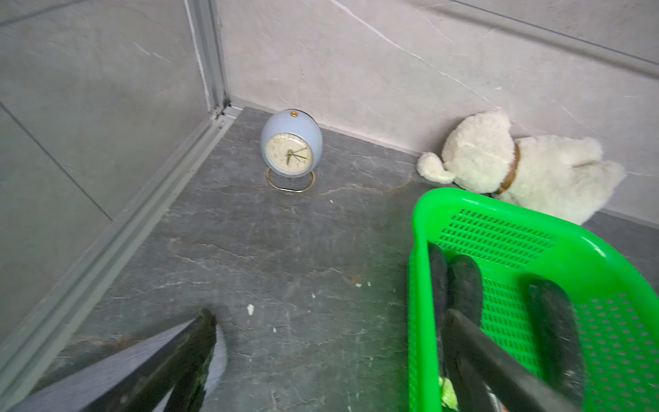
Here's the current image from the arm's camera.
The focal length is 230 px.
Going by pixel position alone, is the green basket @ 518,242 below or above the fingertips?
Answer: Above.
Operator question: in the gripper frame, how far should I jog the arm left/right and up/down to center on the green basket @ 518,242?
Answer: 24.9 centimeters right / 9.9 centimeters down.
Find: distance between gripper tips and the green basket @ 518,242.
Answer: 32.3 centimeters.
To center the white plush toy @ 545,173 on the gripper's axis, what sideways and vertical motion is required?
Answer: 33.5 centimeters right / 4.3 centimeters down.
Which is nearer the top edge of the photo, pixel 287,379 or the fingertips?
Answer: The fingertips.
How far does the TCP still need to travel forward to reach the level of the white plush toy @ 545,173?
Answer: 27.0 centimeters.
